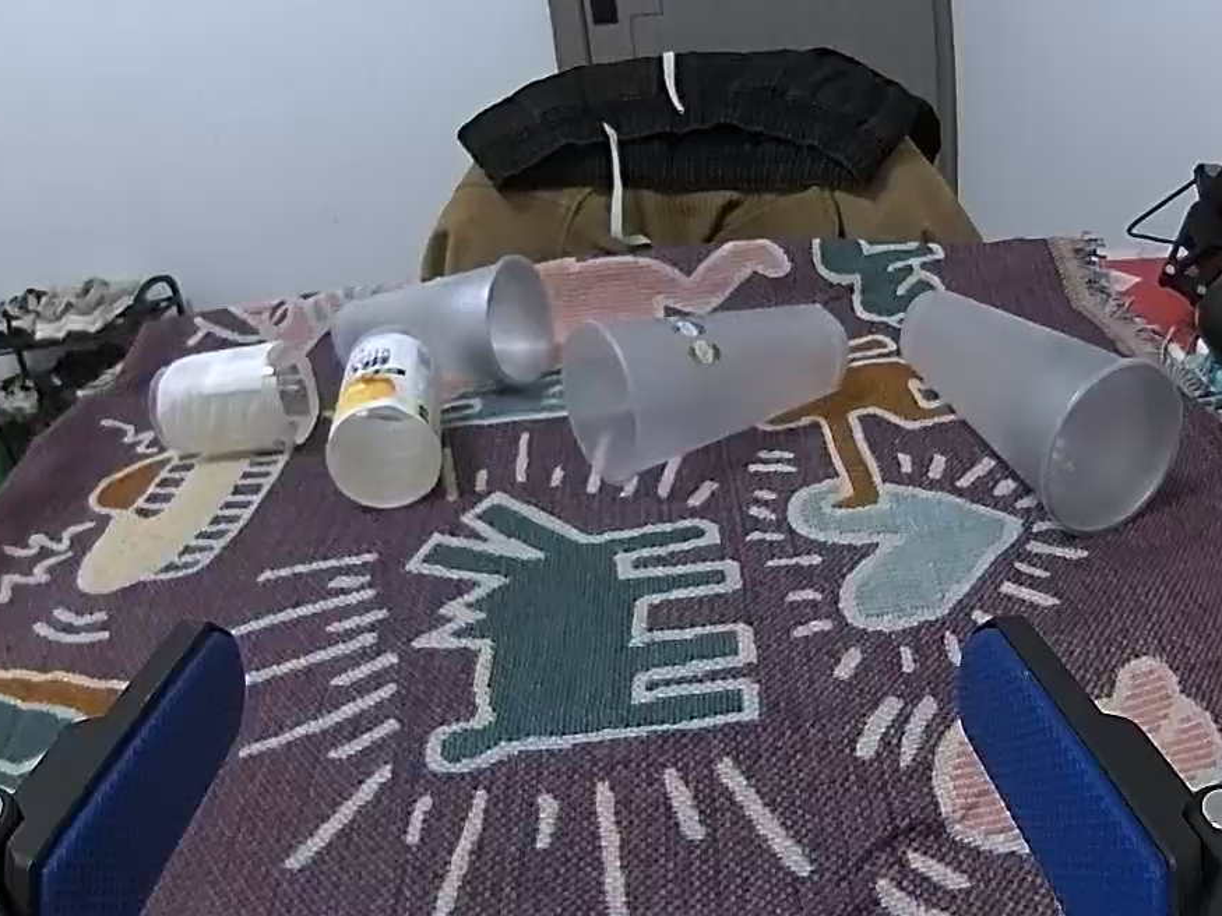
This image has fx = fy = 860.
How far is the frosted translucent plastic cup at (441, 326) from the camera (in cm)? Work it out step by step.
Actual span ~ 7.3 cm
Endpoints: (429, 282), (459, 387)
Span in pixels = sqrt((459 - 429)**2 + (387 - 282)**2) = 109 px
Depth = focal length * actual span / span in pixels = 860 * 7.3 / 109 = 57.6 cm
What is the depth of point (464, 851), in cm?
26.0
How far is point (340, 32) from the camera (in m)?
1.73
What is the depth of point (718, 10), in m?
1.72
